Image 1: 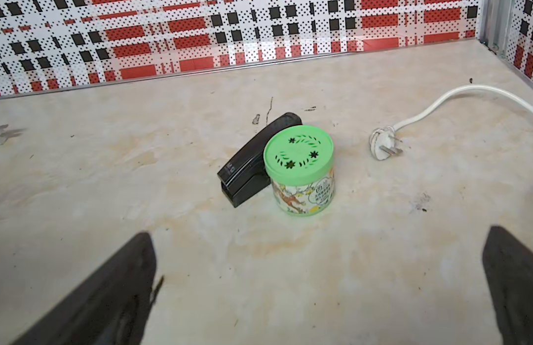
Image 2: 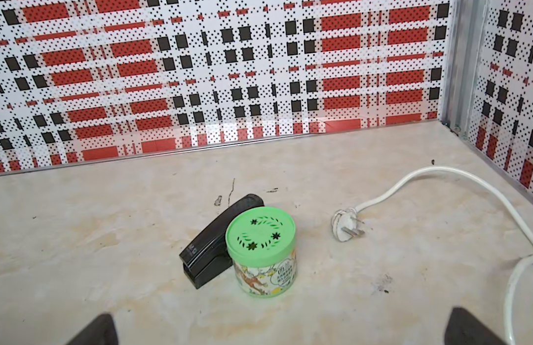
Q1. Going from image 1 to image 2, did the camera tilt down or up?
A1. up

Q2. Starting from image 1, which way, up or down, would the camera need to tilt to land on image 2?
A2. up

